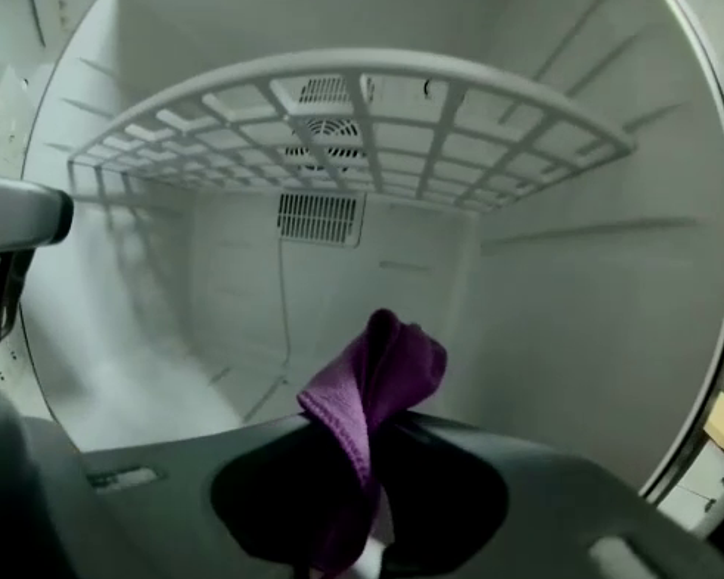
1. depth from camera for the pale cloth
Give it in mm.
pale cloth not found
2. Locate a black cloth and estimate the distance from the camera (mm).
black cloth not visible
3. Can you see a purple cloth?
yes
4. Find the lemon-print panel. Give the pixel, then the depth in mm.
can't see any lemon-print panel
